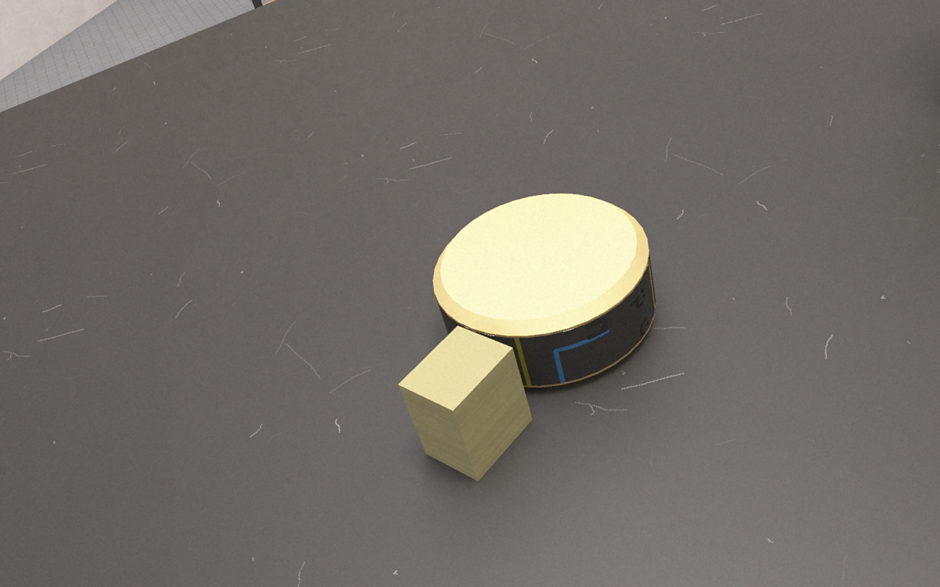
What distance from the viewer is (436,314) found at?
39.9 cm

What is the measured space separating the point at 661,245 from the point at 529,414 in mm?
108

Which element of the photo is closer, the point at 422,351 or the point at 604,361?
the point at 604,361

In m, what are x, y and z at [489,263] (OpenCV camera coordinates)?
(0.008, -0.012, 0.360)

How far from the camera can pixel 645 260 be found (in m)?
0.34

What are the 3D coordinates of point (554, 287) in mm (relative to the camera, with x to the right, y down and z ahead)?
(31, -2, 340)

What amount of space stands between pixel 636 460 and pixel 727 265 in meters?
0.11

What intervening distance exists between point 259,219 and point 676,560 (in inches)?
11.74

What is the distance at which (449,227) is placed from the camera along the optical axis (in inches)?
17.57

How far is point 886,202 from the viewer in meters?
0.39

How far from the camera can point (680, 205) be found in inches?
16.44

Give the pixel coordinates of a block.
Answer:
(467, 401)

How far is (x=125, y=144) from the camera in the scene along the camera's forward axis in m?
0.60

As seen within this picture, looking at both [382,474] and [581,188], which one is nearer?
[382,474]

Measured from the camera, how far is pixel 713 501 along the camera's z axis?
296 millimetres

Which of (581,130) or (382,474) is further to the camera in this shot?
(581,130)

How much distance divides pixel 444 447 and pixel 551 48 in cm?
32.1

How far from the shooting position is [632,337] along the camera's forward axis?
34.7 centimetres
